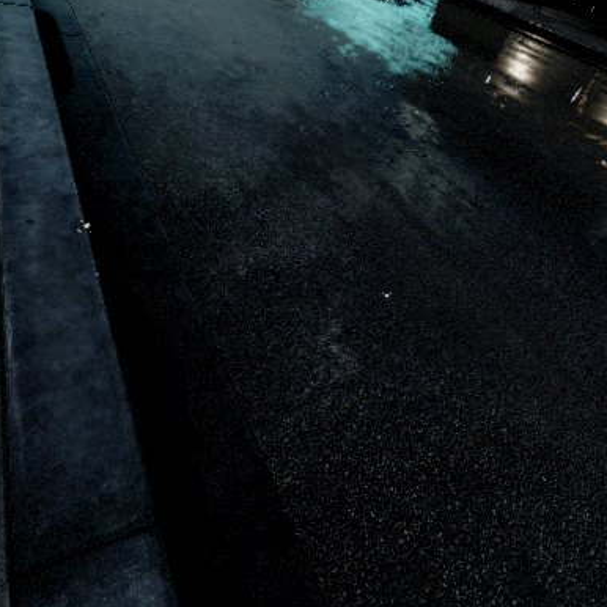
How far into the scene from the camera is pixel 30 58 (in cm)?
373

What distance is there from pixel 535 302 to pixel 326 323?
1.41m

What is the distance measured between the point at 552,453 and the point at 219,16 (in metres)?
7.04

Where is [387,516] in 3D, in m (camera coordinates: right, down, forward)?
(0.32, 0.76, 1.90)

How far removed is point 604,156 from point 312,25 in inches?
192

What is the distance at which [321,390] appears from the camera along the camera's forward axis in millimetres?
2272

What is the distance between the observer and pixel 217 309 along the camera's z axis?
8.36 ft

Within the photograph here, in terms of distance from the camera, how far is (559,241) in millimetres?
3686

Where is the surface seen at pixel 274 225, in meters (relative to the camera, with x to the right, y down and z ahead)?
(-0.17, -0.50, 3.18)

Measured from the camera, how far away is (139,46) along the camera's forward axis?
5.26 metres

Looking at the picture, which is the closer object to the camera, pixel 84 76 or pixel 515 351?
pixel 515 351

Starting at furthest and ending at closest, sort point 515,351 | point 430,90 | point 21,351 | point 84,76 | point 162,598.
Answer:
point 430,90 → point 84,76 → point 515,351 → point 21,351 → point 162,598

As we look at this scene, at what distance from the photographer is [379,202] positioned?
3.65 metres

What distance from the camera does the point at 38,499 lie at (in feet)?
4.92

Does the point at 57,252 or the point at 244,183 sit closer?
the point at 57,252

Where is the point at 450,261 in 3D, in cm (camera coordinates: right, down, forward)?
(98, -28, 321)

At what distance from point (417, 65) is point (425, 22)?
13.3ft

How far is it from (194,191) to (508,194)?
266 cm

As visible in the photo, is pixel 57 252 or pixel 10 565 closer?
pixel 10 565

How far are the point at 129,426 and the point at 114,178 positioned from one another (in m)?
1.94

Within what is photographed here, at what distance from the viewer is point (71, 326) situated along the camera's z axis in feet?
6.40

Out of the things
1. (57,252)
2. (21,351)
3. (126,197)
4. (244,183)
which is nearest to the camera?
(21,351)

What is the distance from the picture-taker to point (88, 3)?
6.08 metres
